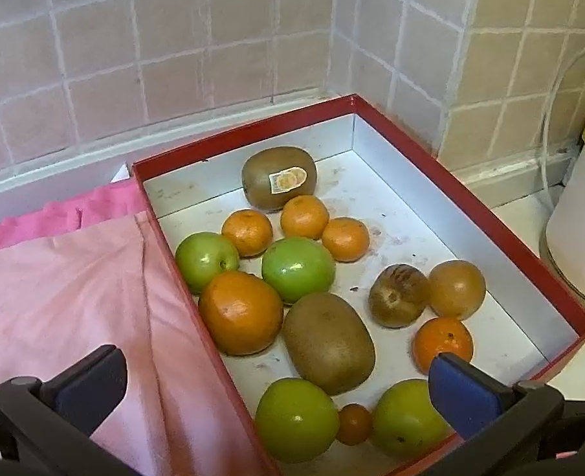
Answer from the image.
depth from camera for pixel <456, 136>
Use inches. That's 16.9 inches.
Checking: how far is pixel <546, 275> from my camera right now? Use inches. Estimated at 11.8 inches.
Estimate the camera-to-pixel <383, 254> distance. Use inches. It's 15.7 inches away.
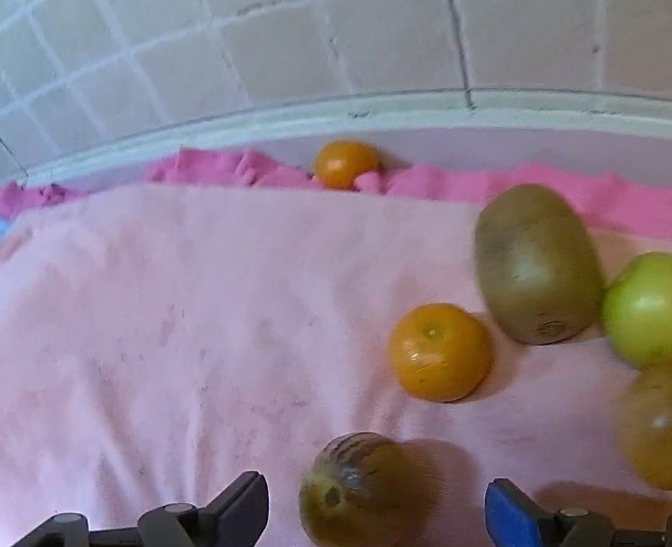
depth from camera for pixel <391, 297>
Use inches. That's 9.4 inches.
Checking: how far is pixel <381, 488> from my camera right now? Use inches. Estimated at 6.2 inches.
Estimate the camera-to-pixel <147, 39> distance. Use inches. It's 12.8 inches away.
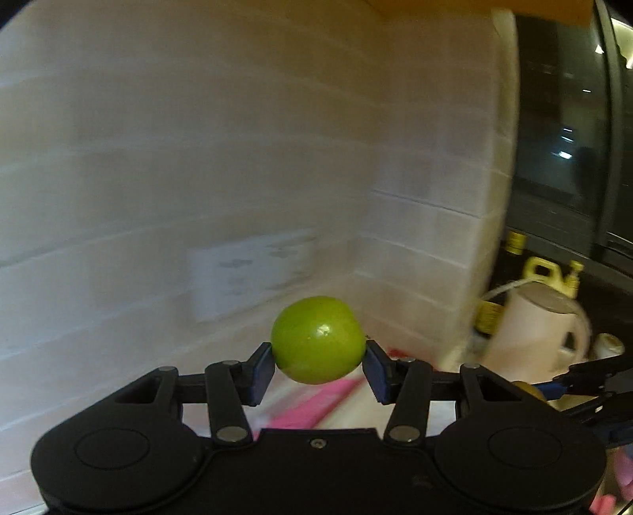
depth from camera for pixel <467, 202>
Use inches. That's 14.9 inches.
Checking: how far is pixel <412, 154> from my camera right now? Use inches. Estimated at 16.3 inches.
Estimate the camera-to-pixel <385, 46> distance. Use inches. It's 14.7 inches away.
